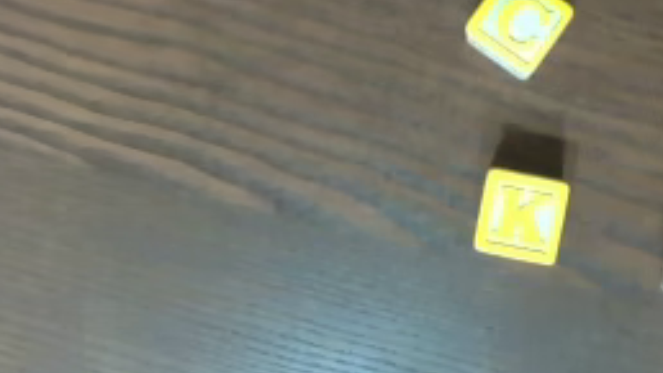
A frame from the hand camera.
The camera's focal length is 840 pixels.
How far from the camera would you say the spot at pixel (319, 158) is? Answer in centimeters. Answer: 34 cm.
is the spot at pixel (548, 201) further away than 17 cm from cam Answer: Yes.
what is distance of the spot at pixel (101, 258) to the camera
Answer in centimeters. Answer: 36 cm.
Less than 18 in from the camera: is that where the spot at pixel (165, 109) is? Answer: Yes.
